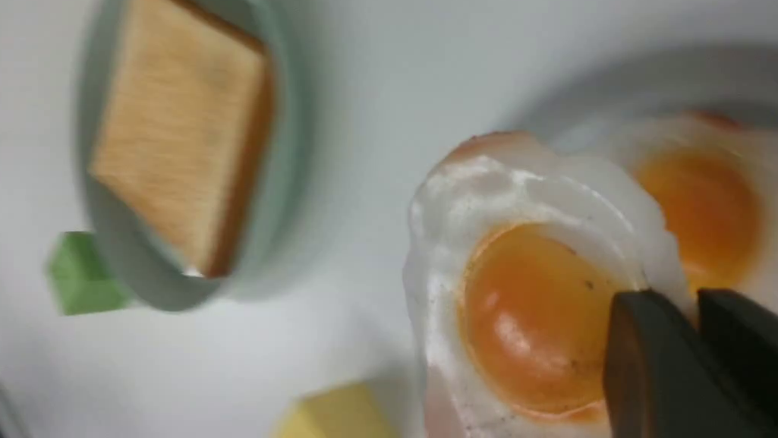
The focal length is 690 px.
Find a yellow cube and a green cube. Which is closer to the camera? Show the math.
Yellow cube: at (338, 414), depth ≈ 26.5 cm
Green cube: at (88, 291), depth ≈ 37.7 cm
Comparison: 26.5 < 37.7
Closer to the camera: yellow cube
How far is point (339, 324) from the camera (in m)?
0.294
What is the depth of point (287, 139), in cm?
30.0
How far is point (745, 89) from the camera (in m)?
0.180
